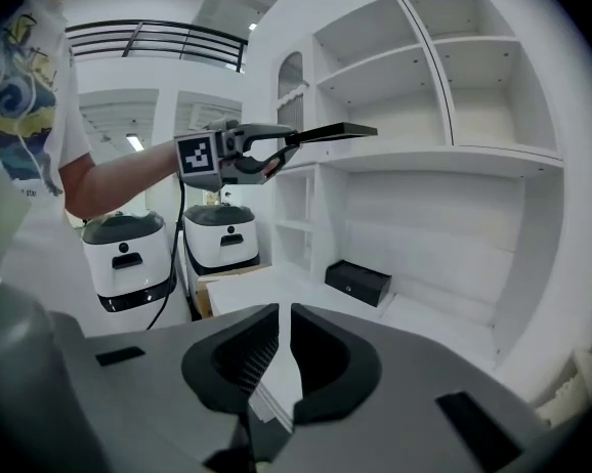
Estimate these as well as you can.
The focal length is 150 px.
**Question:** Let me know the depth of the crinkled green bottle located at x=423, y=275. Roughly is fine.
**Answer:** I can't answer that: there isn't a crinkled green bottle in the photo.

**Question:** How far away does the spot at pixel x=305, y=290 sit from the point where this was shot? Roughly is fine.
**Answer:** About 0.62 metres

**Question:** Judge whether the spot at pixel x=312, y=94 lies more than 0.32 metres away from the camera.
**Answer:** Yes

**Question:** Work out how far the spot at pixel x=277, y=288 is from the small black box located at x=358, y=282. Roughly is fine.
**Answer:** About 0.32 metres

